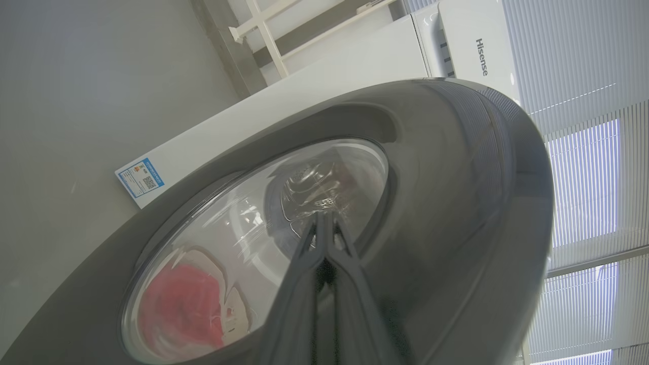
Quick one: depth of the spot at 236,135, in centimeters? 45.7 centimeters
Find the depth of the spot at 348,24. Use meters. 1.031 meters
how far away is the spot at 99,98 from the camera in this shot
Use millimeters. 560 millimeters
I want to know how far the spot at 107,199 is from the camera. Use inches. 21.3 inches
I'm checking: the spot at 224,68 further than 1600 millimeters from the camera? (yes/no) no
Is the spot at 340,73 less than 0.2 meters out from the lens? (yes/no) no
